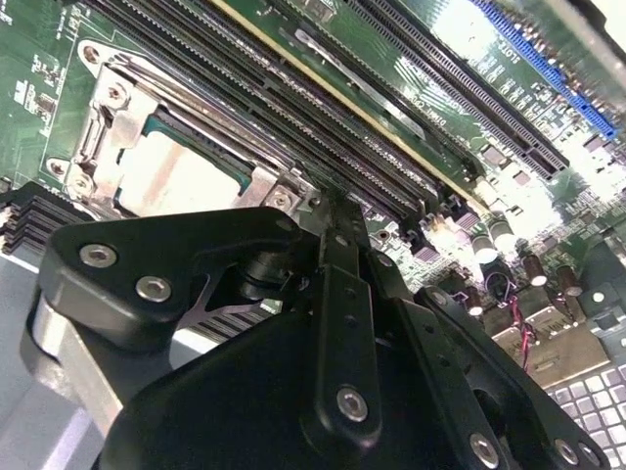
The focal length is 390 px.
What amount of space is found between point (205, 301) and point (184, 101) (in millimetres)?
77

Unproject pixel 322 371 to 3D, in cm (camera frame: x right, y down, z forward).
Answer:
(0.2, 2.4, 6.6)

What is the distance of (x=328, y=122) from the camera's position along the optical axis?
5.35 inches

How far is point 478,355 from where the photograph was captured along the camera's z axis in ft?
0.327

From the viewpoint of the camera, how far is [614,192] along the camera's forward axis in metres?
0.142

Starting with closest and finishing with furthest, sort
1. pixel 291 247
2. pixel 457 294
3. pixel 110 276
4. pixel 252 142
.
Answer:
pixel 110 276 → pixel 291 247 → pixel 252 142 → pixel 457 294

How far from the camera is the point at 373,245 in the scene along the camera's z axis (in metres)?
0.170

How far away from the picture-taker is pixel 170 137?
14.2cm

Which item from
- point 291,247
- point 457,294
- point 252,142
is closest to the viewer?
point 291,247

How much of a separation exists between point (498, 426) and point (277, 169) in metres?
0.108

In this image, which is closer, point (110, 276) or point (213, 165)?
point (110, 276)

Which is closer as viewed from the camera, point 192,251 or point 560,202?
point 192,251

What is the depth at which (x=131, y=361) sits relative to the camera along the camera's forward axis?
68mm

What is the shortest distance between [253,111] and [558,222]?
0.412 feet

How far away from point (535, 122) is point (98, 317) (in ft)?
0.457

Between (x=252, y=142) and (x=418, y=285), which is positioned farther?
(x=418, y=285)

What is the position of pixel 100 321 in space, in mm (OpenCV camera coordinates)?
(-37, 15, 67)

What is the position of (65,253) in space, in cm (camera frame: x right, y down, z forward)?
(-4.4, 0.4, 6.8)

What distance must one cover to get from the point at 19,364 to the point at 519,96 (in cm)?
22.8

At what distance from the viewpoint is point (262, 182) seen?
0.496 ft

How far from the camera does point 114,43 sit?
0.425 feet

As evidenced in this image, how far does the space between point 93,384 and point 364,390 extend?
0.153ft

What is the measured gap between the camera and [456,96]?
12.1cm
